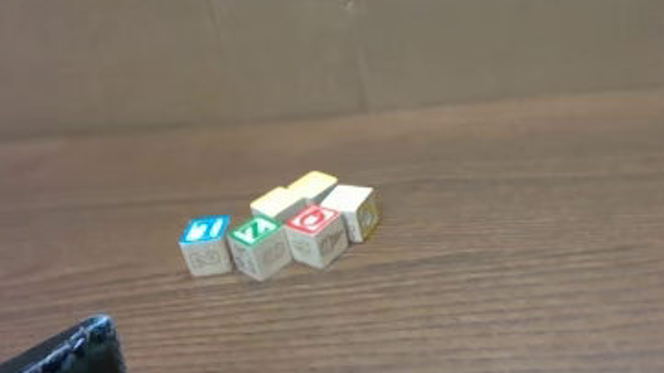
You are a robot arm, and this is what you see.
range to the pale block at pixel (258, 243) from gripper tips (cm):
32.9
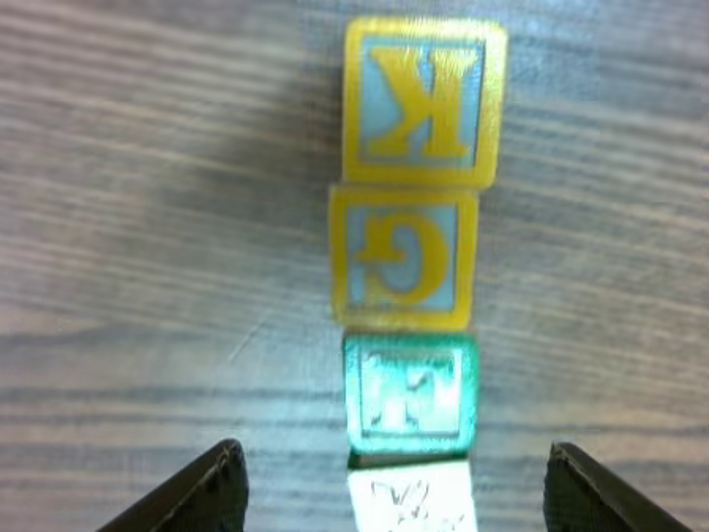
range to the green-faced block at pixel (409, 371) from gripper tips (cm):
2.3
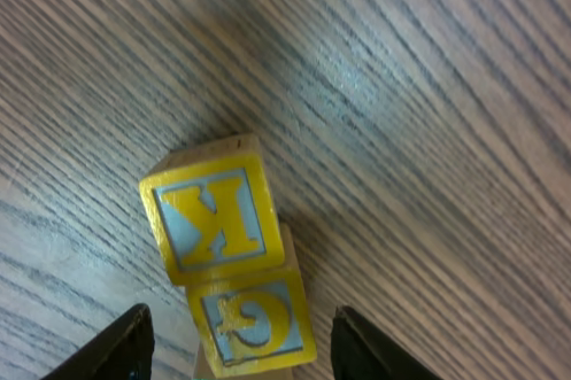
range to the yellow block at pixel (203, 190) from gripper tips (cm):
3.7
